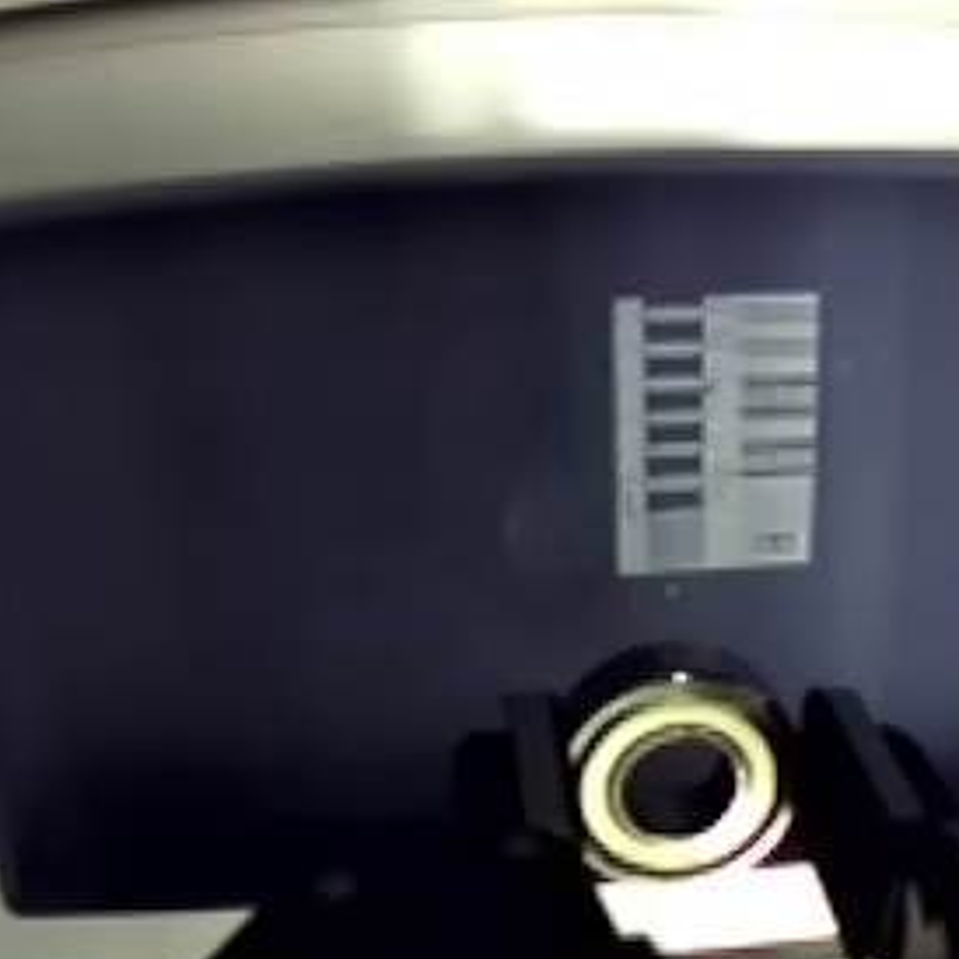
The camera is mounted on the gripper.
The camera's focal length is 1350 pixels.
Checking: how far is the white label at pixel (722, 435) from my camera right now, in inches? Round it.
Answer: Roughly 9 inches
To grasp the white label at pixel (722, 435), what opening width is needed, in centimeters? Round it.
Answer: Roughly 4 centimeters
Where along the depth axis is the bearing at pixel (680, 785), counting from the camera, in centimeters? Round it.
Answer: Roughly 18 centimeters
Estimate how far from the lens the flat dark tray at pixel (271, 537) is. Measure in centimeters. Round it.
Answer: Roughly 23 centimeters
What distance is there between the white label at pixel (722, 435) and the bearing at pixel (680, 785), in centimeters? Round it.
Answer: Roughly 7 centimeters
